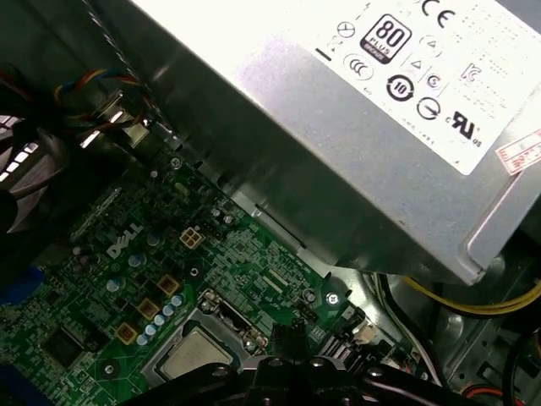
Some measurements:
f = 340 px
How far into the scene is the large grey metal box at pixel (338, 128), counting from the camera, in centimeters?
8 centimeters.
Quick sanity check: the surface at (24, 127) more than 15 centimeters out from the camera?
No.
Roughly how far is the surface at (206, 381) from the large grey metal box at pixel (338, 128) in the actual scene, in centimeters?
8 centimeters.
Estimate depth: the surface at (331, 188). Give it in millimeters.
87 millimeters.
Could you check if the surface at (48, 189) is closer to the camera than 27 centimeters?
Yes.
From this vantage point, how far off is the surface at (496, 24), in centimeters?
8 centimeters.
